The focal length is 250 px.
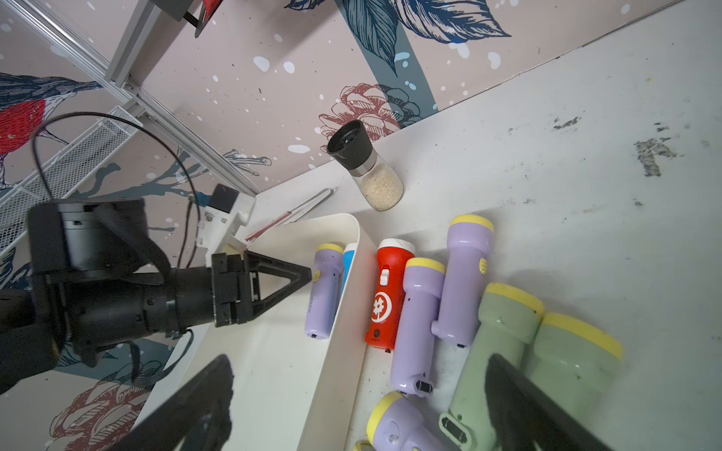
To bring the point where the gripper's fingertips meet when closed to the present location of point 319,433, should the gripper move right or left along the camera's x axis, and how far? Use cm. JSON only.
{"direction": "left", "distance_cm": 3.5}

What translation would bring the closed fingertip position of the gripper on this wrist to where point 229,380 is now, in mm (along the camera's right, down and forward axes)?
(-48, 4, -2)

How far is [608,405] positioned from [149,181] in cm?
88.1

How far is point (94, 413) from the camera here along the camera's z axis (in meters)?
0.51

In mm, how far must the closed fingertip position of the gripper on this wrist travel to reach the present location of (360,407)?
218

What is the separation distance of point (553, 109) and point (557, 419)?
39.0 cm

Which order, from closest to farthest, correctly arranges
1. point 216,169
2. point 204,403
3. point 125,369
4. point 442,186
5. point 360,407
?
point 204,403 < point 360,407 < point 442,186 < point 125,369 < point 216,169

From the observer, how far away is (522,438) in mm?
77

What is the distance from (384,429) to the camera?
204mm

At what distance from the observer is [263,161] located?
2.467 ft

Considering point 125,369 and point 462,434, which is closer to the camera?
point 462,434

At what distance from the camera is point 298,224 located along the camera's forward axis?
1.325ft

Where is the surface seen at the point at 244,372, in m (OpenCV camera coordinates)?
(-0.177, 0.217, 0.394)

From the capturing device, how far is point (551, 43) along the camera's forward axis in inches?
15.78

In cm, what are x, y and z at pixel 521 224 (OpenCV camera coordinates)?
(17.8, 0.2, 27.8)

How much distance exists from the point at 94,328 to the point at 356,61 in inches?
20.40

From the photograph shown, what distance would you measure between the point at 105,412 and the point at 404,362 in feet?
2.21

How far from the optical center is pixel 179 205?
0.69 m

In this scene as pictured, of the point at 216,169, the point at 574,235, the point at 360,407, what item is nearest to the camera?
the point at 574,235

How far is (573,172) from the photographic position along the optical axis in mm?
276

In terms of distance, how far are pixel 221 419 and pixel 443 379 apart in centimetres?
21.1

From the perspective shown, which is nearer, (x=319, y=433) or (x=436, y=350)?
(x=319, y=433)

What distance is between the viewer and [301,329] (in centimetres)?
37.7

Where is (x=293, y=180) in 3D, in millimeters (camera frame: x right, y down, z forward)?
(-182, -111, 707)

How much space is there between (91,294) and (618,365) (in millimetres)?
400

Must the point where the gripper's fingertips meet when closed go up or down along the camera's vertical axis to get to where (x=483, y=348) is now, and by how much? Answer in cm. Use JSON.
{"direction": "down", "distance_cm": 4.3}
